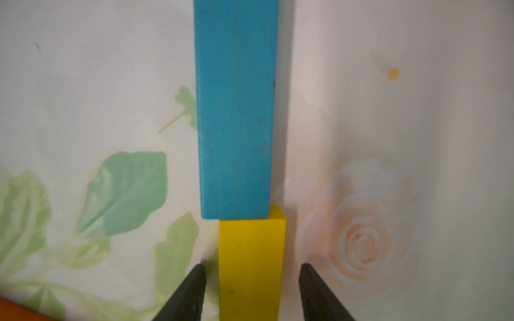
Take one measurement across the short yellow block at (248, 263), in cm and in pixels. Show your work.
Real size ~ 2.9 cm
Edge pixels: (218, 263), (283, 263)
Apparent size = 283 - 218 = 65 px
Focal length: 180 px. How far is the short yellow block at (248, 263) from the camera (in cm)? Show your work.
Distance = focal length * real size / apparent size = 180 * 2.9 / 65 = 8.0 cm
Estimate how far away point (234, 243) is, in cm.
7.9
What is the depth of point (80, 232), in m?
0.088
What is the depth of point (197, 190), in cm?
8.8
